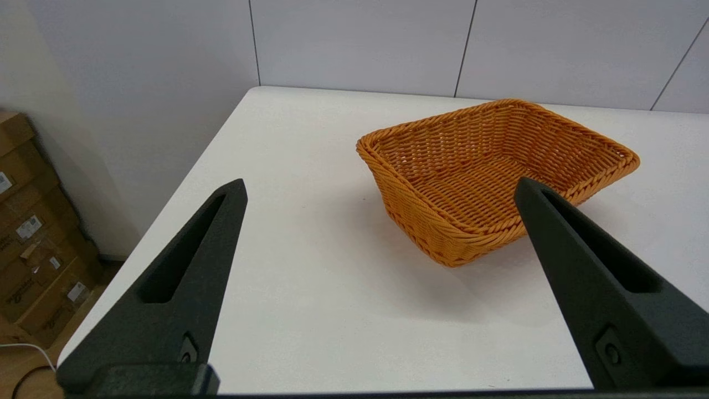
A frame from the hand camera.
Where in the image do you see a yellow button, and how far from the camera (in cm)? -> This image doesn't seem to have a yellow button in it.
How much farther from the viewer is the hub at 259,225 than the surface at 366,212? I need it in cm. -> This photo doesn't show any hub.
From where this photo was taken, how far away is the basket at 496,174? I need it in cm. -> 50.9 centimetres.
